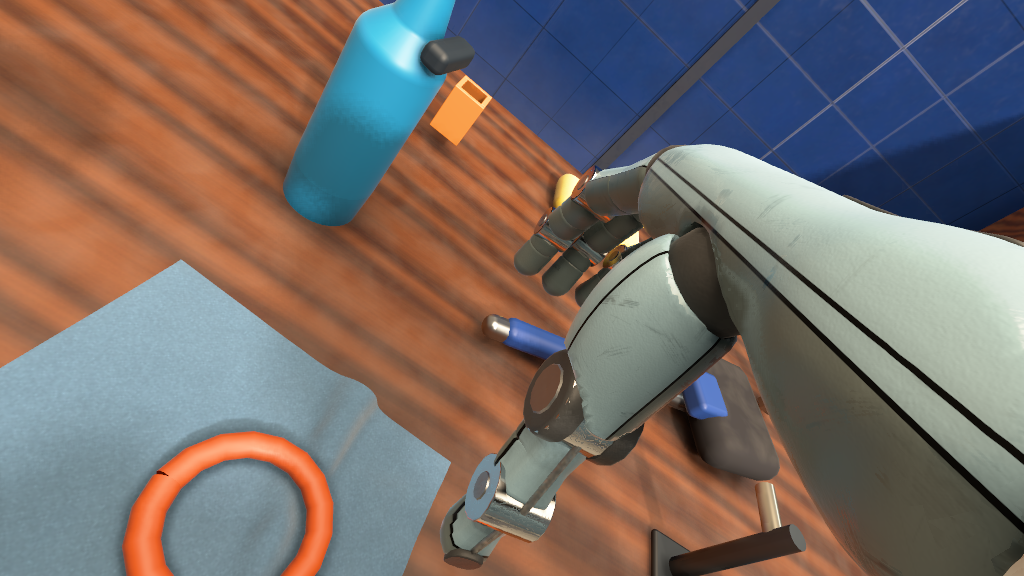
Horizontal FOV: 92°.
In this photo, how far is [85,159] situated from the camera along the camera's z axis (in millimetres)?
352

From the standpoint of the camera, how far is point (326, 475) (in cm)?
32.9

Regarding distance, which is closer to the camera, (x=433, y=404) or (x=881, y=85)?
(x=433, y=404)

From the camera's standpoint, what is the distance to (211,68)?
47.3 centimetres

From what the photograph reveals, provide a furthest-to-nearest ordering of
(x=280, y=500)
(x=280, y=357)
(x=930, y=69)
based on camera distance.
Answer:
(x=930, y=69) → (x=280, y=357) → (x=280, y=500)

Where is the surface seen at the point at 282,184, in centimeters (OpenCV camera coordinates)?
(-20.5, -9.3, 44.8)

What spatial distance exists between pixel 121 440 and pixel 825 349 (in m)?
0.342

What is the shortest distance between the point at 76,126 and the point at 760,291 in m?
0.468

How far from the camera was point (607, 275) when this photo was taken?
117 mm

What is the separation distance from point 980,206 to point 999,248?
2966mm

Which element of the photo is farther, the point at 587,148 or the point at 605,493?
the point at 587,148

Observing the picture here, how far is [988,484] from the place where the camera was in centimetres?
4.6

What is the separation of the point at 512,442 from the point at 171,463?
23.9 cm

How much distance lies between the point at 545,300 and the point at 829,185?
226.9cm

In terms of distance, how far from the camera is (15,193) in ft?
1.029

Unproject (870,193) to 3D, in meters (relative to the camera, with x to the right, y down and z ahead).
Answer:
(1.633, -0.430, 2.279)

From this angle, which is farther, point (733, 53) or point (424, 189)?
point (733, 53)

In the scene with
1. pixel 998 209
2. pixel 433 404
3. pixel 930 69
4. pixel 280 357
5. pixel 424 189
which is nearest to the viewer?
pixel 280 357

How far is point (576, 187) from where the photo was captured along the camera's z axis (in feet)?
0.696

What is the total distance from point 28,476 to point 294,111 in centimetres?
37.9

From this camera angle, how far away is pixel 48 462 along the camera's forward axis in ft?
0.834

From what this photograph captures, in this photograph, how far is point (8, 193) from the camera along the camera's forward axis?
0.311 m

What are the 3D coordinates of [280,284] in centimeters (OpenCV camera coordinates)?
(-18.1, -0.3, 39.1)
